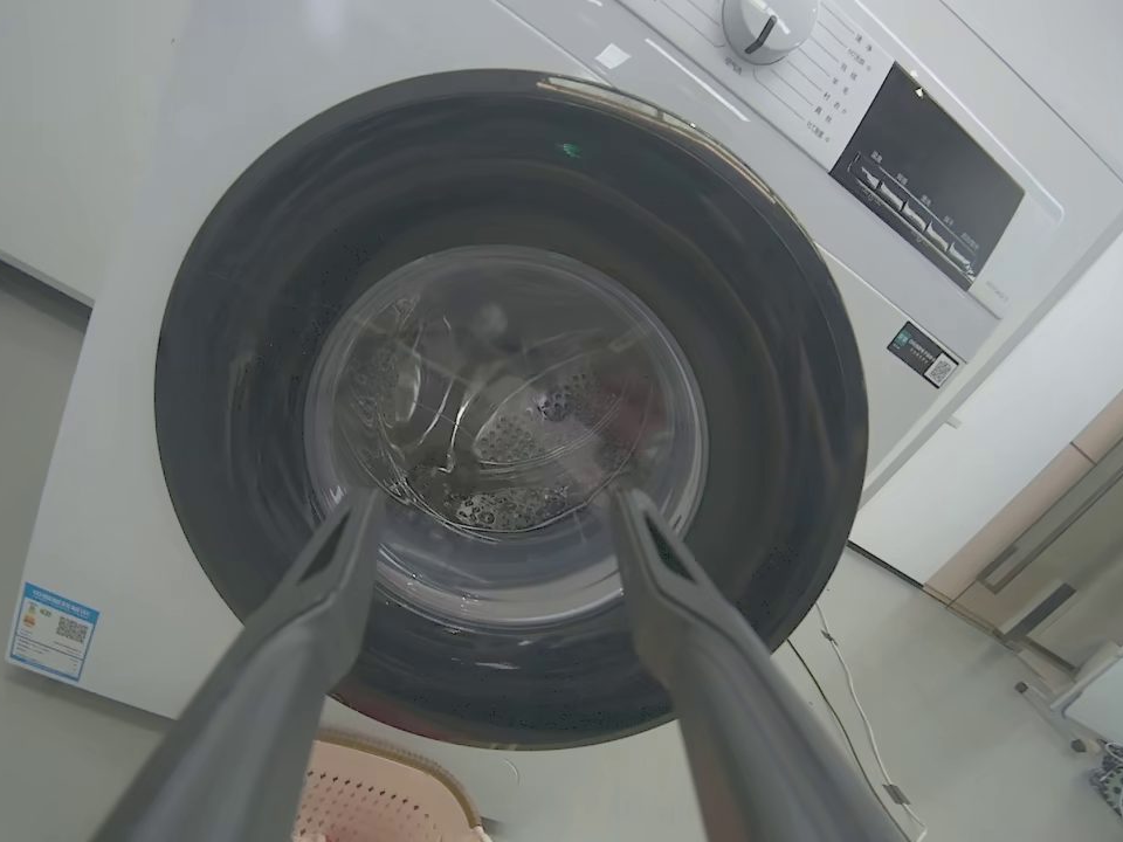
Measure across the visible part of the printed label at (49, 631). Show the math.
True span ≈ 5.9 cm
Endpoints: (17, 621), (89, 644)
Apparent span = sqrt((89 - 17)^2 + (644 - 621)^2) = 76 px
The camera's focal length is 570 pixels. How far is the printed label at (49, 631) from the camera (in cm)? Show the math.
Distance = focal length * true span / apparent span = 570 * 5.9 / 76 = 44.2 cm
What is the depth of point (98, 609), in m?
0.45
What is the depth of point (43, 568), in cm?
42.9
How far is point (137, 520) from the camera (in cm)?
41.5
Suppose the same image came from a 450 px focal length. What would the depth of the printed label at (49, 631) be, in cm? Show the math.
Distance = focal length * true span / apparent span = 450 * 5.9 / 76 = 34.9 cm
